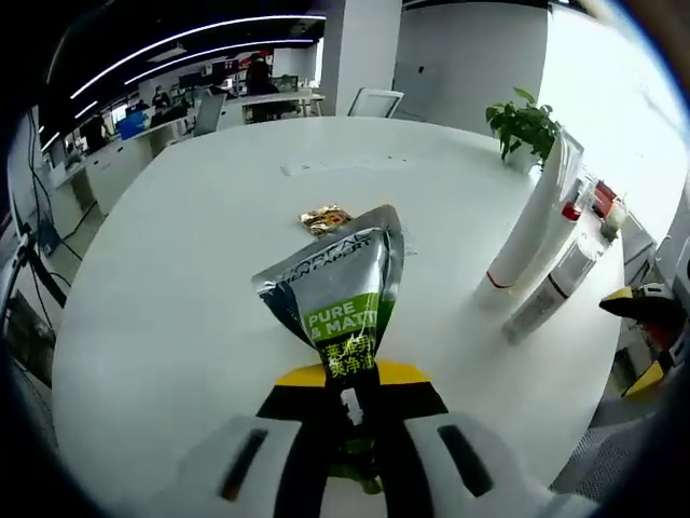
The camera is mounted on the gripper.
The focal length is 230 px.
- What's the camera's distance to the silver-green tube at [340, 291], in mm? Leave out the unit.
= 101
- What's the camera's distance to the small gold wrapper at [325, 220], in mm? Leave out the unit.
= 288
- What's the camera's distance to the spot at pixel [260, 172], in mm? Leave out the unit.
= 393
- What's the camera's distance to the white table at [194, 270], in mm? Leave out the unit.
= 213
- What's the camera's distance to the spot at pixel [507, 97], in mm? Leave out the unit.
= 1501
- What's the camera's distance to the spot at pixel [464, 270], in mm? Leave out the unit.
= 248
